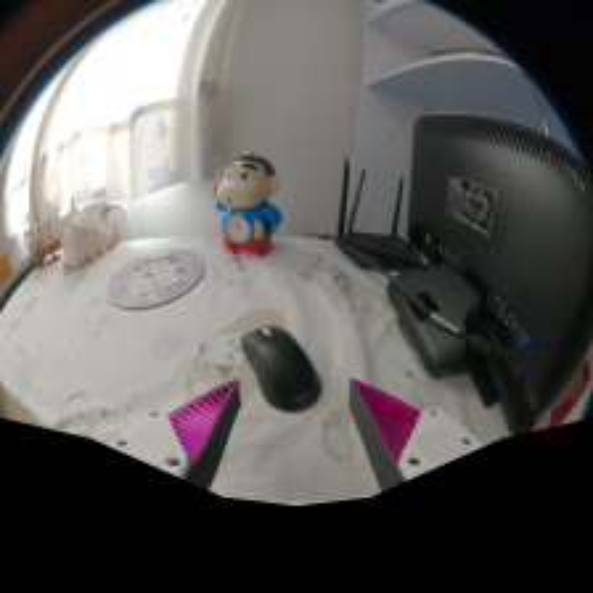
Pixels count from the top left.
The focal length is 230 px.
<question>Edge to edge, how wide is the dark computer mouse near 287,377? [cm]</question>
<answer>~6.4 cm</answer>
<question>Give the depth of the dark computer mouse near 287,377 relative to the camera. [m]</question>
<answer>~0.240 m</answer>
